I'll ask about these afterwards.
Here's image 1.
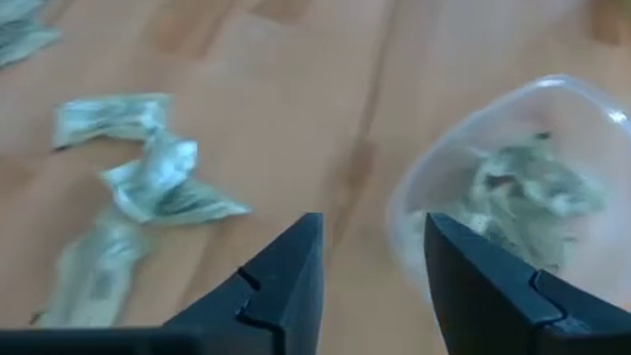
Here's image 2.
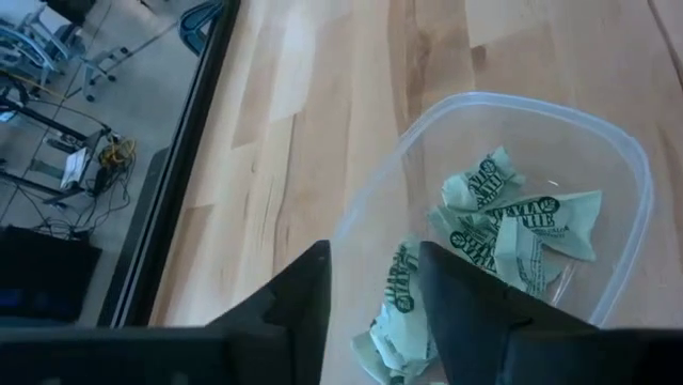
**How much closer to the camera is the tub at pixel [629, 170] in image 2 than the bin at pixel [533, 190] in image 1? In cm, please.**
9.0 cm

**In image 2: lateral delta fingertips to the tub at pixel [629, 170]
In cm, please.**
11.3 cm to the right

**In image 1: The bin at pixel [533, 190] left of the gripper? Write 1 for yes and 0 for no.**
0

